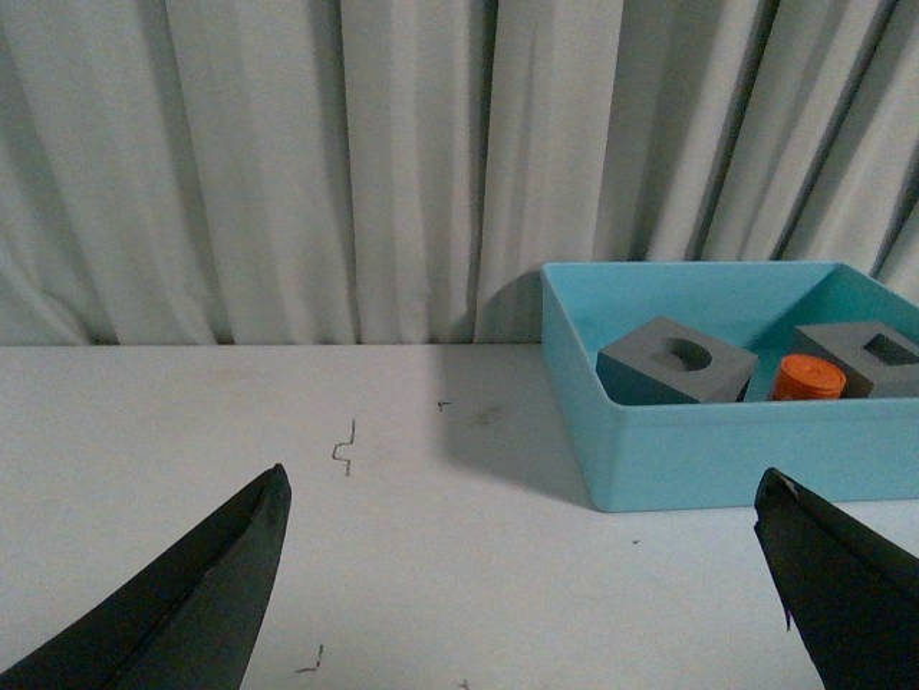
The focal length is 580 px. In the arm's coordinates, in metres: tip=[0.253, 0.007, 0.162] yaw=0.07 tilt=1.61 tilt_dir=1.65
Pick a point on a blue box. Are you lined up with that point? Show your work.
Blue box: pixel (720, 457)
Spot straight below the gripper: below the image
Offset right in the image ≈ 0.177 m
Offset up in the image ≈ 0.233 m
Image right, in the arm's axes = (cos(yaw), sin(yaw)) = (cos(0.07), sin(0.07)) = (0.998, 0.070)
Image up, in the arm's axes = (-sin(yaw), cos(yaw)) = (-0.070, 0.998)
Move = offset right × image right + offset up × image up = 0.177 × (0.998, 0.070) + 0.233 × (-0.070, 0.998) = (0.160, 0.245) m
Goal = tip + move = (0.253, 0.007) + (0.160, 0.245) = (0.413, 0.252) m
Distance to move = √(0.160² + 0.245²) = 0.293 m
Lined up (within 0.02 m)? 0.293 ≥ 0.02, so no
